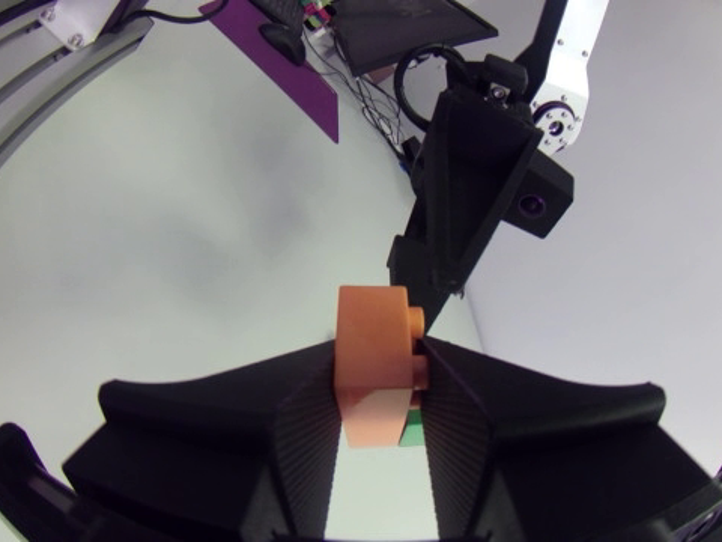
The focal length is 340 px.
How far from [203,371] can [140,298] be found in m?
0.060

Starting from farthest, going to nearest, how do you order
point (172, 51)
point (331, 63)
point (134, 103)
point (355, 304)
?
1. point (331, 63)
2. point (172, 51)
3. point (134, 103)
4. point (355, 304)

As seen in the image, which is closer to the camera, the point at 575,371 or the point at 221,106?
the point at 221,106

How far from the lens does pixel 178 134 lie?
25.7cm

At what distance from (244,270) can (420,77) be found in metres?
1.540

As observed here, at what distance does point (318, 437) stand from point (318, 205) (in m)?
0.369

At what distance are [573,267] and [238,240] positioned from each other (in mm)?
758

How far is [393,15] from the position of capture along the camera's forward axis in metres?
0.757

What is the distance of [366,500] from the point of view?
25.3cm

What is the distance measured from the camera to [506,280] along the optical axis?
830mm

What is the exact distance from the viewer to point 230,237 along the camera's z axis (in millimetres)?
273

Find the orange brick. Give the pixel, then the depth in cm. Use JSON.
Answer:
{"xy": [375, 359], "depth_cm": 9.8}

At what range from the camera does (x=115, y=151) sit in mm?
192

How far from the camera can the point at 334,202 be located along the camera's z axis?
0.469 meters

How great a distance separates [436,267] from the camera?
0.115 metres

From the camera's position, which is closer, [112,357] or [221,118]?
[112,357]

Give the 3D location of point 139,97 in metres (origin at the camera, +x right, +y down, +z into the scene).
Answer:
(-0.198, -0.147, 0.224)

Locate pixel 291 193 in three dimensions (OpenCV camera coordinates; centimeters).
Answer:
(-8.1, -8.8, 38.2)
